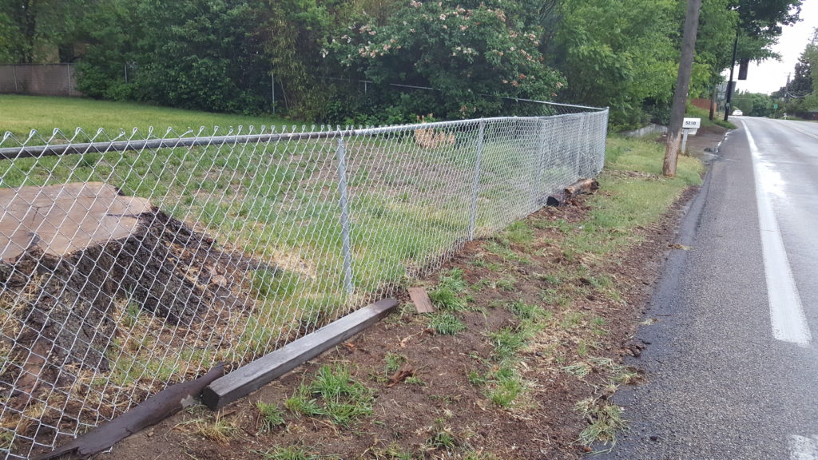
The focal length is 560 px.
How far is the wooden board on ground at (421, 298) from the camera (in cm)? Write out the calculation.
Opposite edges: (414, 286), (426, 313)
Actual size ≈ 23.6 cm
Size in pixels = √((426 - 414)² + (313 - 286)²) = 30 px
Distance = focal length · actual size / size in pixels = 560 · 23.6 / 30 = 440.5 cm
